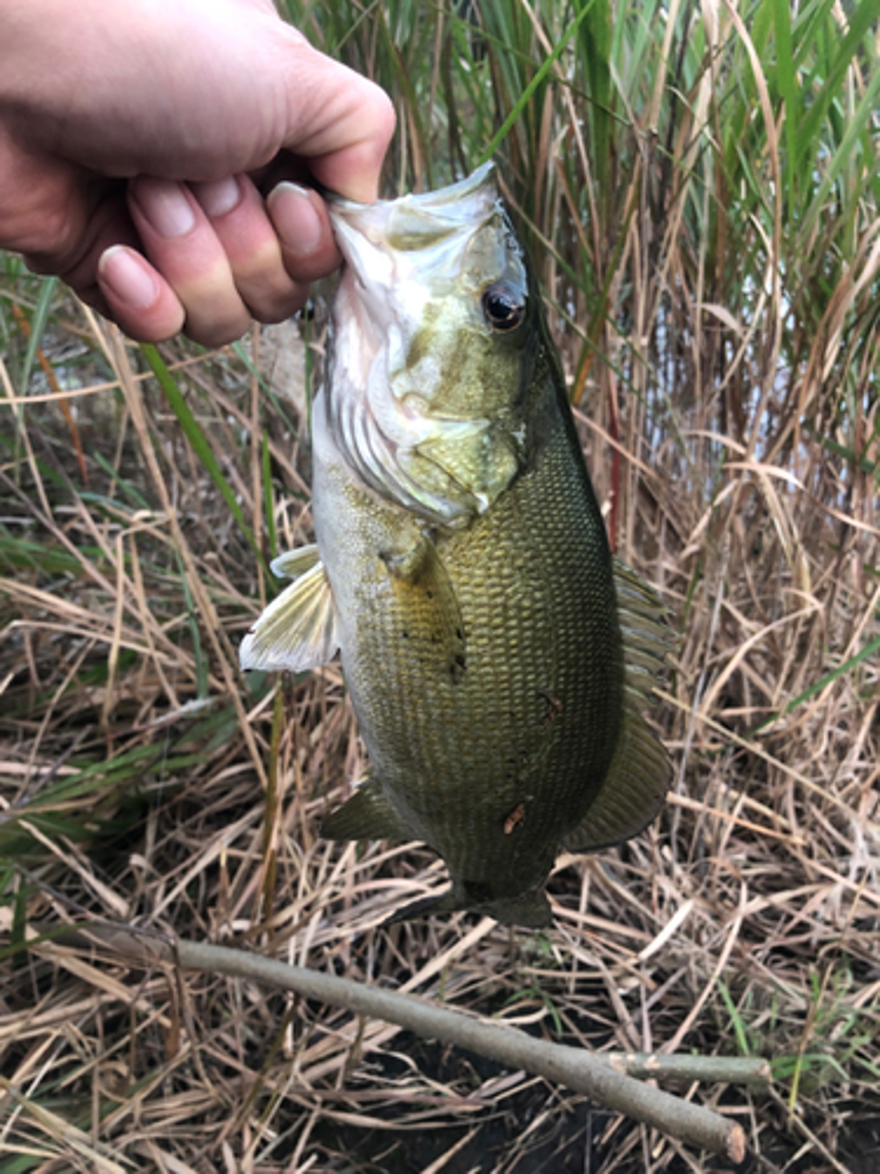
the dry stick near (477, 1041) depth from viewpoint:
662 millimetres
